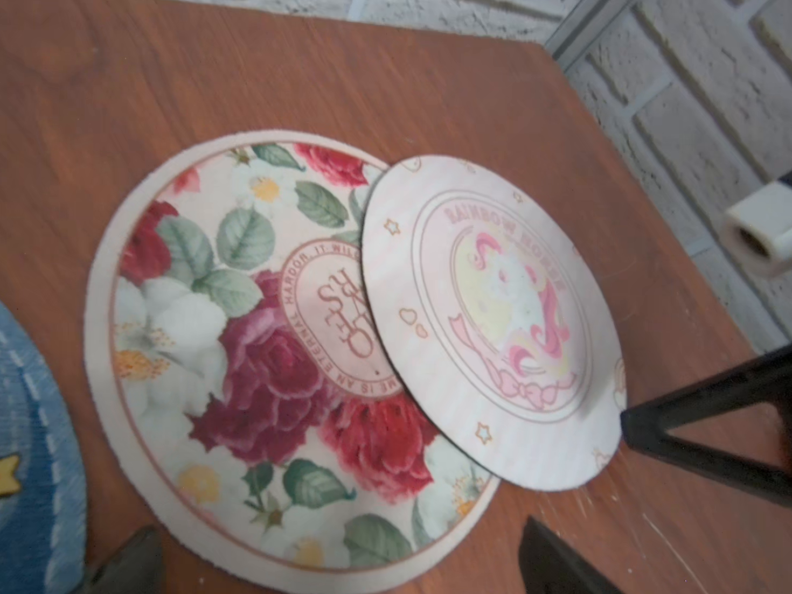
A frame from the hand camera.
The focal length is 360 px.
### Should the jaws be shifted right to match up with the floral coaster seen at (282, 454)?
no

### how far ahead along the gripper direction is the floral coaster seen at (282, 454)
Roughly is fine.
The floral coaster seen at (282, 454): 0.03 metres.

